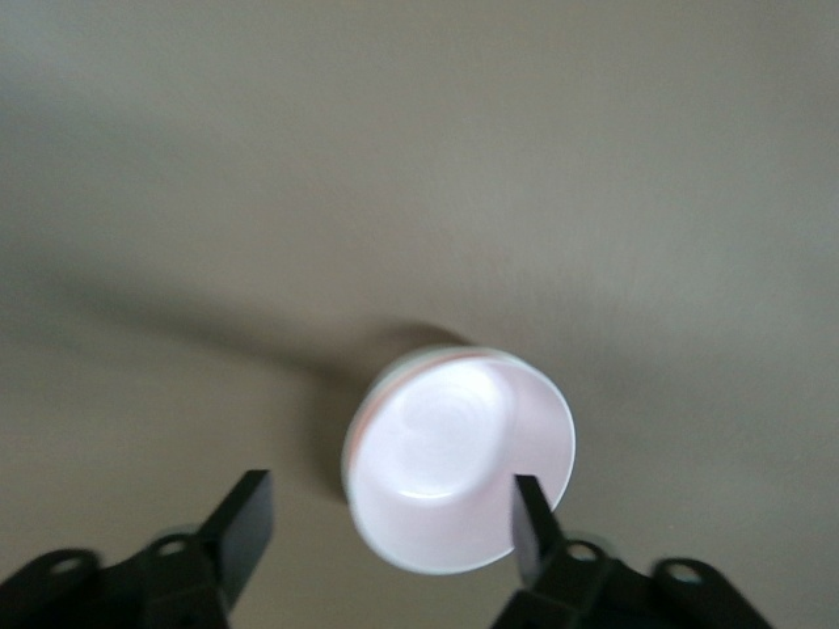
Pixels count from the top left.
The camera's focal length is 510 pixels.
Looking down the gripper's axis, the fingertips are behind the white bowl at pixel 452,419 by 4.0in.
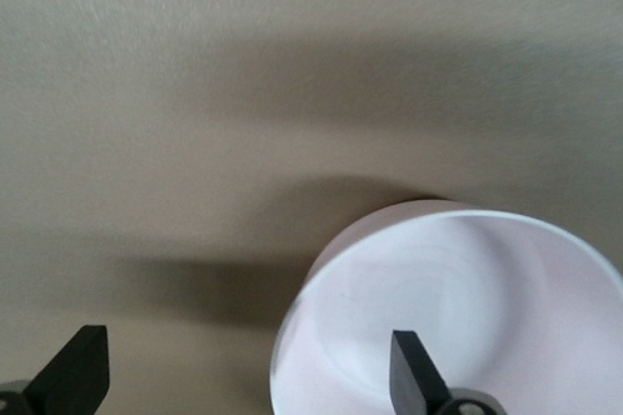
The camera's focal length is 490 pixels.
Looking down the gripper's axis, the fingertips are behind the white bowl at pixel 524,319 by 0.8in.
